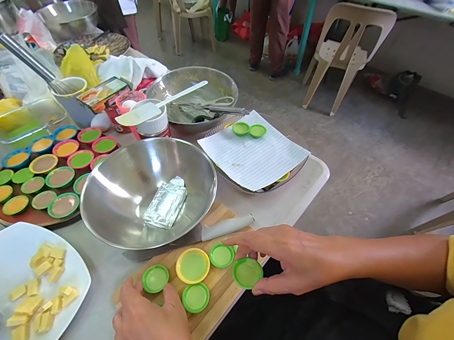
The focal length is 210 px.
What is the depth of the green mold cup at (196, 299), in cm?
35.7
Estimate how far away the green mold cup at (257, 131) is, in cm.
54.5
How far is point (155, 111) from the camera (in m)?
0.477
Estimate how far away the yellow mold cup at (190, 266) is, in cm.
38.0
